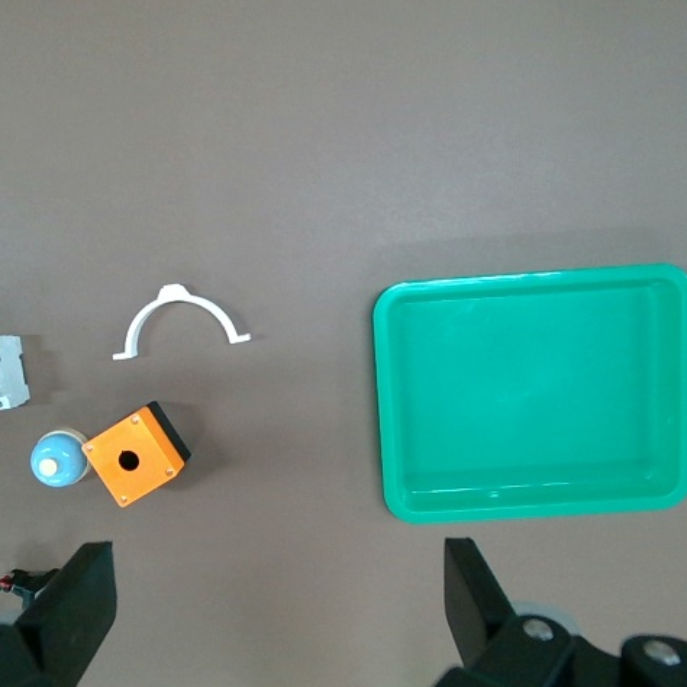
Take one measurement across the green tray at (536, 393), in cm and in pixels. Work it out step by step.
Actual size ≈ 25.9 cm
Edge pixels: (531, 273), (547, 515)
Size in the image = √((547 − 531)² + (515 − 273)²) = 243 px
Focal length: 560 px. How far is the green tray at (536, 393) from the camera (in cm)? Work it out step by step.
Depth = focal length × actual size / size in the image = 560 × 25.9 / 243 = 59.7 cm
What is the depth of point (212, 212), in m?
0.602
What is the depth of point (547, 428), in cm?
61.7
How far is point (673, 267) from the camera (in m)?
0.563
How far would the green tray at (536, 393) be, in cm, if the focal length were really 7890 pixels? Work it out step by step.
Depth = focal length × actual size / size in the image = 7890 × 25.9 / 243 = 841.0 cm
